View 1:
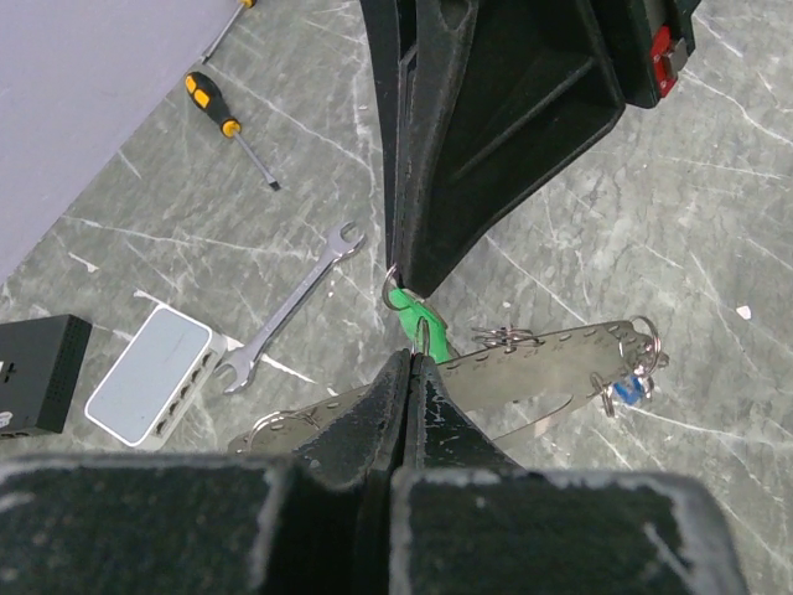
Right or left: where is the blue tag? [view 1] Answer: Right.
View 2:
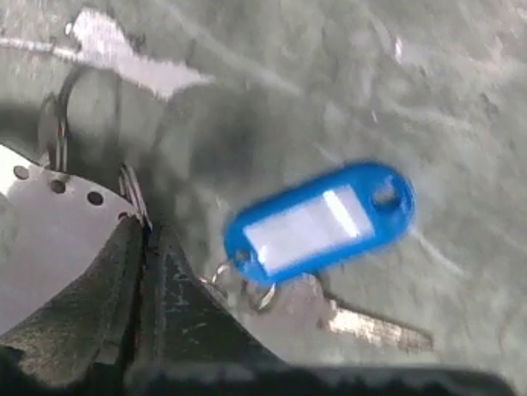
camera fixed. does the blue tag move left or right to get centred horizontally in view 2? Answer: Left.
